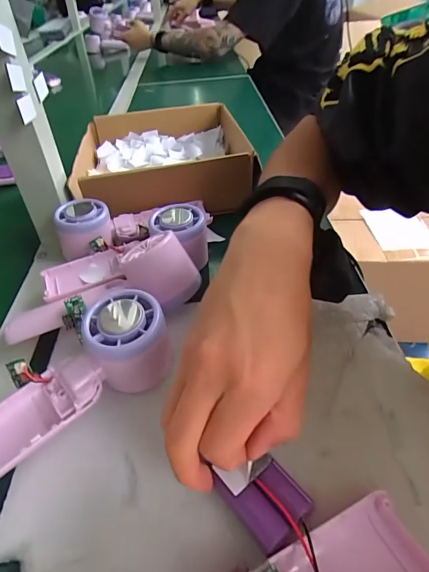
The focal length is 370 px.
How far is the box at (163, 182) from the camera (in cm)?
51.0
